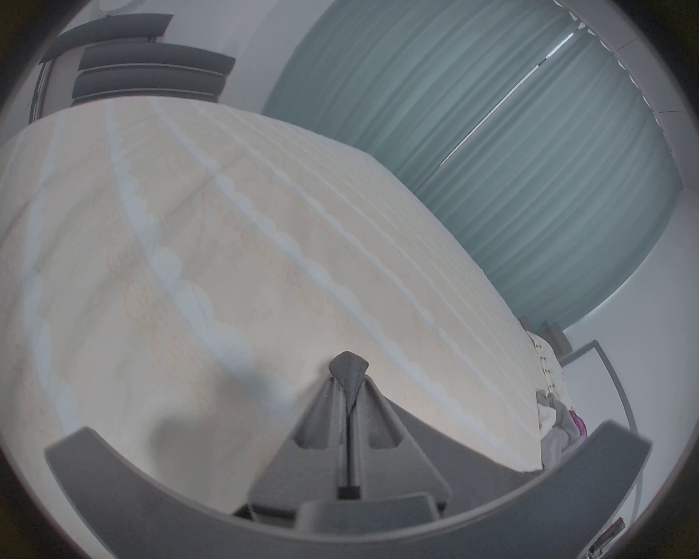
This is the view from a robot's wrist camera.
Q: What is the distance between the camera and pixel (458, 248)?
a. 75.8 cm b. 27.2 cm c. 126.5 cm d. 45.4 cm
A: a
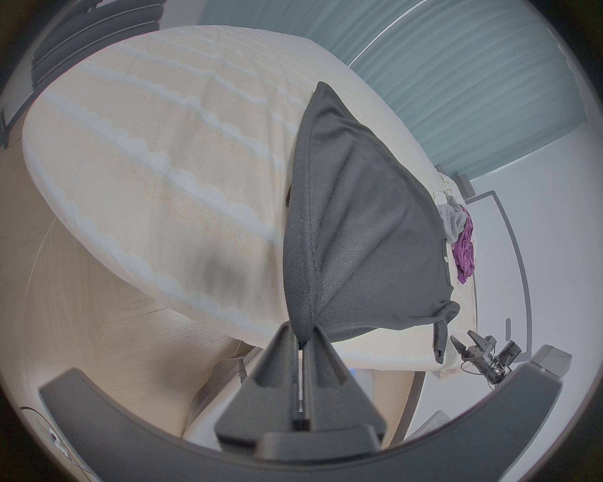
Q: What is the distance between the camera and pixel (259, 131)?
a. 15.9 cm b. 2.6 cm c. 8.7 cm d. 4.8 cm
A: a
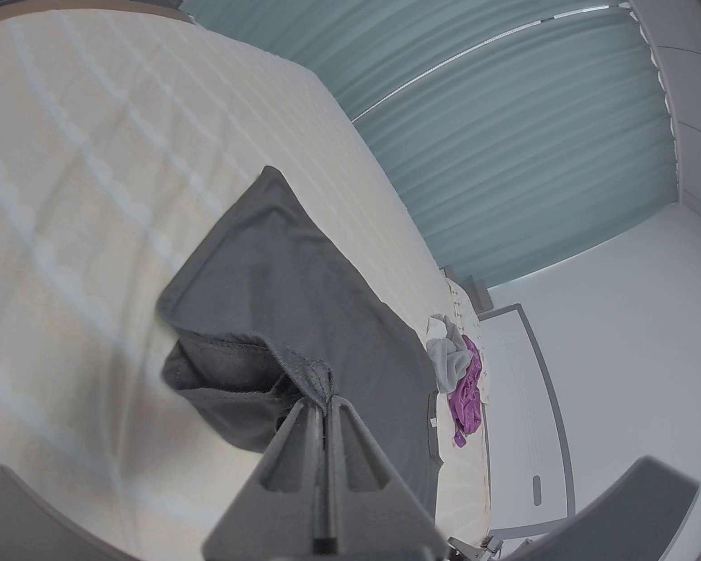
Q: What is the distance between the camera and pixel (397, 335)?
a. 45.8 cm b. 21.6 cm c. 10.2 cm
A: a
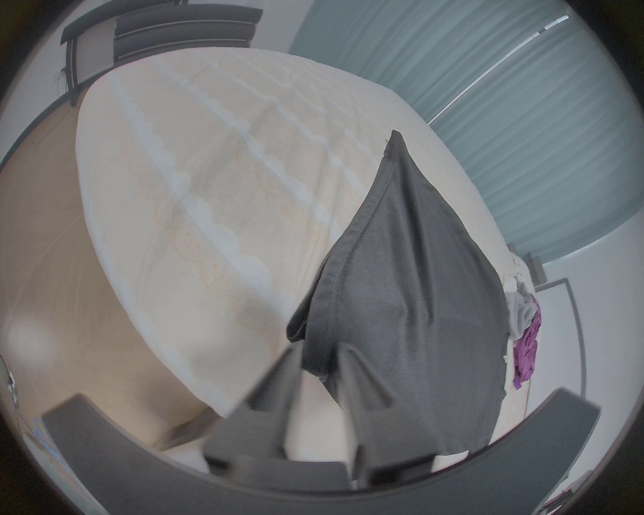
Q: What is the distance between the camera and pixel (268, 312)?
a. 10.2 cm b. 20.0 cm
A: a
